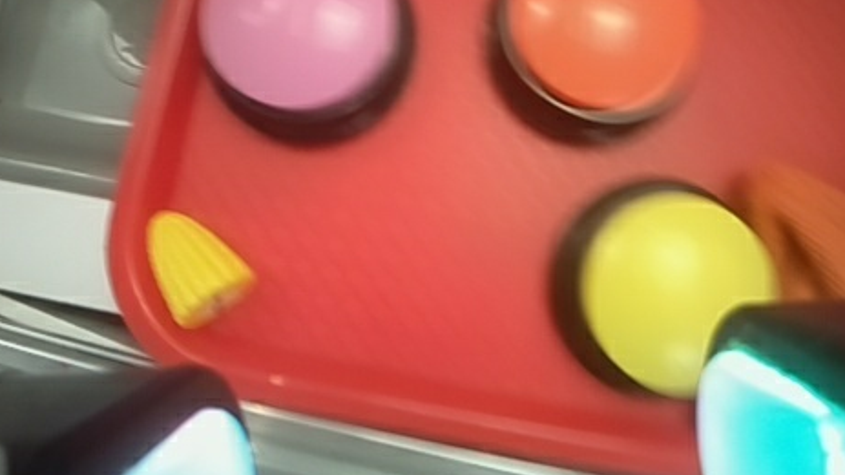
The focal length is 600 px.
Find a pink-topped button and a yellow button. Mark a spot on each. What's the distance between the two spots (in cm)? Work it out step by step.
Pink-topped button: pixel (298, 21), depth ≈ 22.1 cm
Yellow button: pixel (674, 287), depth ≈ 22.2 cm
Difference in the image plane ≈ 17.1 cm
Depth difference = 22.2 - 22.1 = 0.1 cm
Distance = √(difference in the image plane² + depth difference²) = √(17.1² + 0.1²) = 17.1 cm
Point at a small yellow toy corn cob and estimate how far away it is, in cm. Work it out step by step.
Position in the image: (194, 267)
Edges: (161, 294), (217, 237)
Size in pixels = √((217 - 161)² + (294 - 237)²) = 80 px
True size ≈ 3.1 cm
Distance = focal length × true size / size in pixels = 600 × 3.1 / 80 = 23.2 cm
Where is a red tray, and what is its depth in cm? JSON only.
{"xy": [404, 271], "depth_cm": 24.7}
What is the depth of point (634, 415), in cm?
24.5
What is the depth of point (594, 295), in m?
0.227
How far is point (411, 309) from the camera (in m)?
0.245
